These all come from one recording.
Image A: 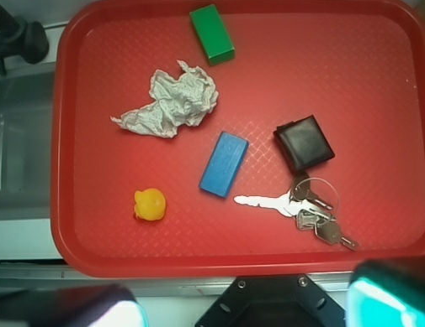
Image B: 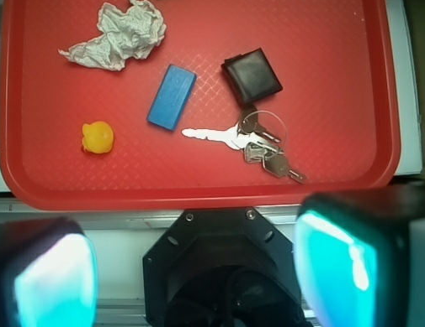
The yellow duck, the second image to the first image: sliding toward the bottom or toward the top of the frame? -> Toward the bottom.
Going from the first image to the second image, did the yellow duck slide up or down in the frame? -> Up.
